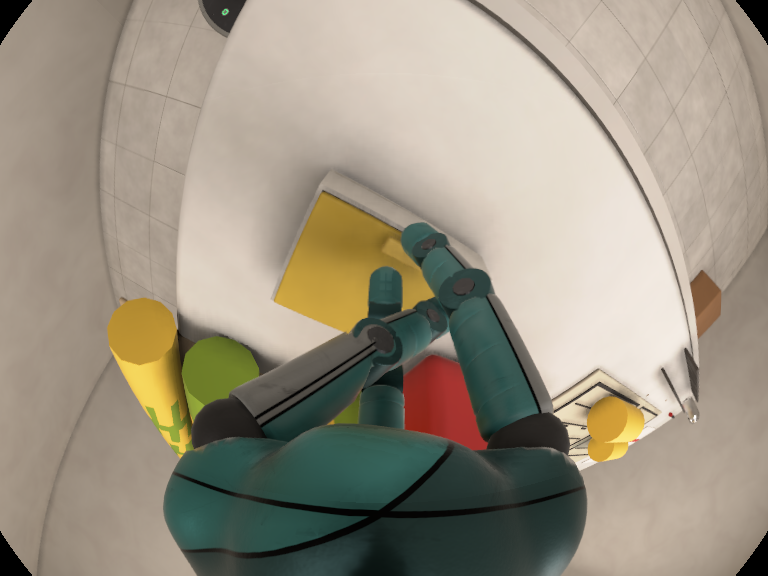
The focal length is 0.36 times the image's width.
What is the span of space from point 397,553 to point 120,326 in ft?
1.257

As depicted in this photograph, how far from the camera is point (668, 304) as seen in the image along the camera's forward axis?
26.2 cm

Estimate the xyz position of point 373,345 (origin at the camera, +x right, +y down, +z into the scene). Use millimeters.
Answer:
(-3, 17, 82)

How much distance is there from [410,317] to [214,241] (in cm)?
21.8

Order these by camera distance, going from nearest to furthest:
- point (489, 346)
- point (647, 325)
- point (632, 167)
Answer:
point (489, 346) < point (632, 167) < point (647, 325)

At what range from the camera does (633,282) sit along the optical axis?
240 millimetres

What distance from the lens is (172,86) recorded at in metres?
0.619

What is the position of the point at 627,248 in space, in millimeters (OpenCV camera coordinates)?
(264, -43, 212)

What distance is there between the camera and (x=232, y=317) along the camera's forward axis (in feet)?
0.955

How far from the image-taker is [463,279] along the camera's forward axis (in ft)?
0.287

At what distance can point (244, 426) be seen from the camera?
0.047 metres

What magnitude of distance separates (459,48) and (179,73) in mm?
1143

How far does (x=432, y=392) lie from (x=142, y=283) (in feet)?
6.108

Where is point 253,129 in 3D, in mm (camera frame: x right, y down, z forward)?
(-97, -117, 163)

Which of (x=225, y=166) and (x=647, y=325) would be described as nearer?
(x=225, y=166)

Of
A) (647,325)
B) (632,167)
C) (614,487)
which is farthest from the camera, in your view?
(614,487)

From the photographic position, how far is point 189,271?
0.815 ft

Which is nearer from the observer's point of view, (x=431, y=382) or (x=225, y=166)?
(x=225, y=166)

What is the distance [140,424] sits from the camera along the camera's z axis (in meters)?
1.304

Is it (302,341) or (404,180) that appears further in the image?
(302,341)

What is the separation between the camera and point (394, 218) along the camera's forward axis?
0.173 meters

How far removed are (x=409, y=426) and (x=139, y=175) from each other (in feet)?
4.790

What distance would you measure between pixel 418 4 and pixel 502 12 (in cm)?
5.6
